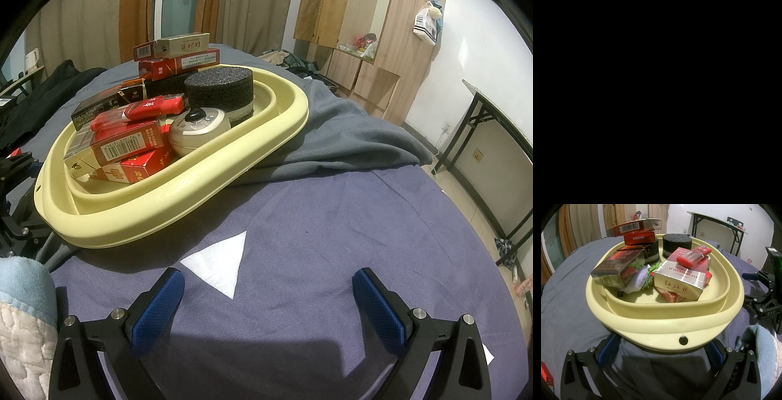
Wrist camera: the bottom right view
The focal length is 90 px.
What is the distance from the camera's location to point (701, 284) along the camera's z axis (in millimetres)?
78

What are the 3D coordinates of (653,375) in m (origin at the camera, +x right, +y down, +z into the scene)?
(-0.005, 0.068, 0.066)

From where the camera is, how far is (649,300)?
11.7cm

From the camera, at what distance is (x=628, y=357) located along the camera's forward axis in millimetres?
76

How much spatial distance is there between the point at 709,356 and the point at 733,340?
0.151 feet

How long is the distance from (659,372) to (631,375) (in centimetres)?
2.8

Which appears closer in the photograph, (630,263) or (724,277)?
(630,263)

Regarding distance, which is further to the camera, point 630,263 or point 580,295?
point 580,295

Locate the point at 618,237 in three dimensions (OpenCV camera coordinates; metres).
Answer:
(-0.190, -0.301, 0.313)

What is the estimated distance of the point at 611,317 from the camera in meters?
0.062

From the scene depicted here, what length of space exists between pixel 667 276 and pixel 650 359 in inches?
3.22

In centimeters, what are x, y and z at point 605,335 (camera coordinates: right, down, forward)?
(-6.4, 3.8, 9.0)

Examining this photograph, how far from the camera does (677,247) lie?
0.447ft

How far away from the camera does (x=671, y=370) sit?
0.230ft

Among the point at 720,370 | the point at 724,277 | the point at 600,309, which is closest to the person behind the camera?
the point at 720,370

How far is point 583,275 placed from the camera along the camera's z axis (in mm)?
159

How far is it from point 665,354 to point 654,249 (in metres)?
0.145

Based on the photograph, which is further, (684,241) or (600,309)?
(684,241)

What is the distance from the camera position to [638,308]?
0.242 feet

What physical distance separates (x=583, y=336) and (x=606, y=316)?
7.3 cm

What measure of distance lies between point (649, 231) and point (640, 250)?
3.6 cm

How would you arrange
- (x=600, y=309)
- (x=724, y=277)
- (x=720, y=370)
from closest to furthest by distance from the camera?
(x=720, y=370) → (x=600, y=309) → (x=724, y=277)

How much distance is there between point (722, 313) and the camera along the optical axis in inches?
2.39
